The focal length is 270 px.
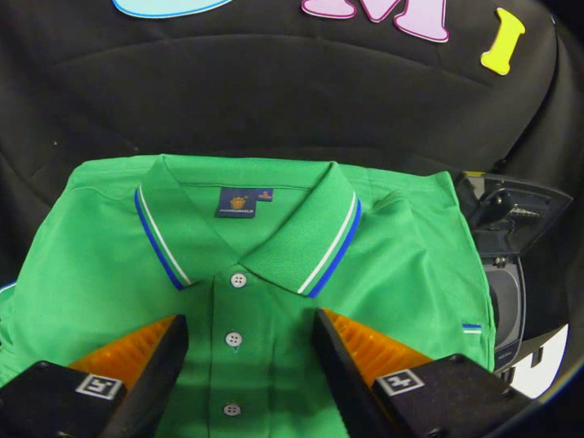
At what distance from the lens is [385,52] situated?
464 mm

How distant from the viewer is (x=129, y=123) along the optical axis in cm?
55.3

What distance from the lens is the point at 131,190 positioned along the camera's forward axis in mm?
197

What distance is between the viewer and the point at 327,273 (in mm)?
160

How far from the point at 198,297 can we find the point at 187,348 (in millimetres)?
37

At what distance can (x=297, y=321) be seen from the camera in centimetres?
14.5

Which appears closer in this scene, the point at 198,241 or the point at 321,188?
the point at 198,241

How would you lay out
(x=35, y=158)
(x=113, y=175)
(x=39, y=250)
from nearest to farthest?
(x=39, y=250), (x=113, y=175), (x=35, y=158)

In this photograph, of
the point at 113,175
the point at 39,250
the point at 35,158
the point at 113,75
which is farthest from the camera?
the point at 35,158

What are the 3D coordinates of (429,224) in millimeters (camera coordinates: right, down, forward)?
(126, 6, 221)

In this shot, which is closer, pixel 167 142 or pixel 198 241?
pixel 198 241

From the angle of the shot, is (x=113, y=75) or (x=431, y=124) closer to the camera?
(x=113, y=75)

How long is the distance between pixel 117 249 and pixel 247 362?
0.125m

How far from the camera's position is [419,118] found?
2.087 ft

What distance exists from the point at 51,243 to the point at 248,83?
53.5cm

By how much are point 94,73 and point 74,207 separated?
0.510m

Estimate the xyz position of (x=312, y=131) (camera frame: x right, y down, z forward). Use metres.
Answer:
(0.058, -0.256, 0.660)

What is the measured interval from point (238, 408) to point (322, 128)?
0.674 m

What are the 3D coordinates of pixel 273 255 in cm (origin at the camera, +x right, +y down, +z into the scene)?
(-1.1, 2.6, 16.2)

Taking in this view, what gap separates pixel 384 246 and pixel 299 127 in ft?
1.777

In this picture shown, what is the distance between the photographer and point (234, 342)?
130mm

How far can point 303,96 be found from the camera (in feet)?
1.847

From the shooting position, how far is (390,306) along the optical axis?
0.521 feet
